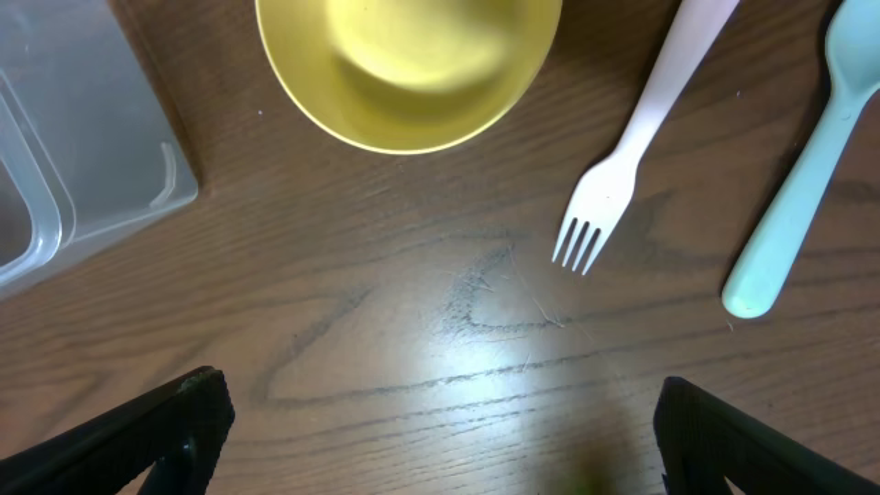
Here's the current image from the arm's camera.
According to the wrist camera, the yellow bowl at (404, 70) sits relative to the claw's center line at 0.06 m up.
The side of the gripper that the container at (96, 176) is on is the left.
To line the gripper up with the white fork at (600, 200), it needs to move 0.08 m to the right.
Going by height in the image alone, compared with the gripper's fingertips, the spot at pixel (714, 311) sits higher.
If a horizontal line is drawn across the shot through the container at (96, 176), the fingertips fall below it.
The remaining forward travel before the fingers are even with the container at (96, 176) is 0.09 m.
